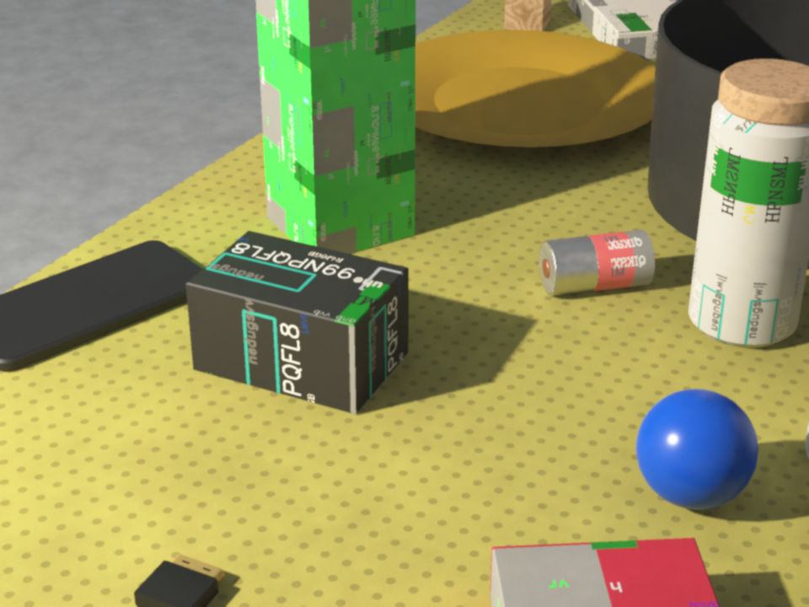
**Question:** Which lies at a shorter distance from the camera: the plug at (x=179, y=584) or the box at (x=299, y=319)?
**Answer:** I'd say the plug.

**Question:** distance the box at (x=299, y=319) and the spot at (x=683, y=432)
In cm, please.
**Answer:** ~20.5 cm

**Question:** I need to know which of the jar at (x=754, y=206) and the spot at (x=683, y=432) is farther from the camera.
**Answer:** The jar at (x=754, y=206) is the more distant one.

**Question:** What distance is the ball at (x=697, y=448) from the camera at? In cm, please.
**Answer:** 67.2 cm, roughly.

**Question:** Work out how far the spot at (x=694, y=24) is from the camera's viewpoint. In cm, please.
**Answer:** The depth is 99.7 cm.

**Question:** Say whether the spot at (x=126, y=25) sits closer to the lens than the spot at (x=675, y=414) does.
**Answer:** no

